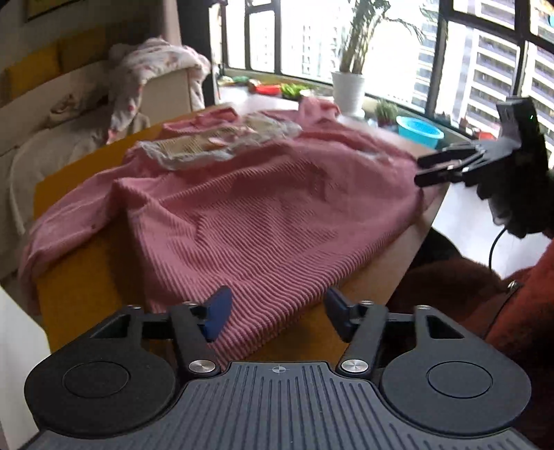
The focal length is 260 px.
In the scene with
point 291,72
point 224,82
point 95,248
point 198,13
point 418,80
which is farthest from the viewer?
point 224,82

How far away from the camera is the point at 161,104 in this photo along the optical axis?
85.4cm

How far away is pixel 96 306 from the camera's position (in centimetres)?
16.8

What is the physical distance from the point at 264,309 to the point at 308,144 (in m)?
0.21

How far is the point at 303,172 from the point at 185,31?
1396 mm

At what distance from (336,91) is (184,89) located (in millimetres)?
1431

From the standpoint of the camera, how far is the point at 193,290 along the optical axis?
0.16m

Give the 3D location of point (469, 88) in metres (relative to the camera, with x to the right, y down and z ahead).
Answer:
(1.521, -1.118, 1.411)

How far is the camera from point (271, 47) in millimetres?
2679

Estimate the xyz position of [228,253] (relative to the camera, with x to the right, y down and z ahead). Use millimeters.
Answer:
(-41, 20, 206)

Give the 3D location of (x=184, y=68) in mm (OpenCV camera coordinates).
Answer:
(-368, -625, 823)

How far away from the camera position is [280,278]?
0.598ft

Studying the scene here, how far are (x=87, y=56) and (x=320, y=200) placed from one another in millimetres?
1658

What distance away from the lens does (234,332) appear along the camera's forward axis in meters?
0.14

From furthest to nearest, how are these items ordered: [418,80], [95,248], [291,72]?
[291,72] → [418,80] → [95,248]

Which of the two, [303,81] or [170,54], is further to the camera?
[303,81]

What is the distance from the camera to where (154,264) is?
17.2 centimetres

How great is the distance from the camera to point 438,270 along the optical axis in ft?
0.78

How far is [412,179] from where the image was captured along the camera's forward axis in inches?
11.80

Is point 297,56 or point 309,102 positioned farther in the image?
point 297,56

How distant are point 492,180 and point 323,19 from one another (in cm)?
270.8

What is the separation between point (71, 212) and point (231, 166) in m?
0.21

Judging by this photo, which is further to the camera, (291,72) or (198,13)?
(291,72)
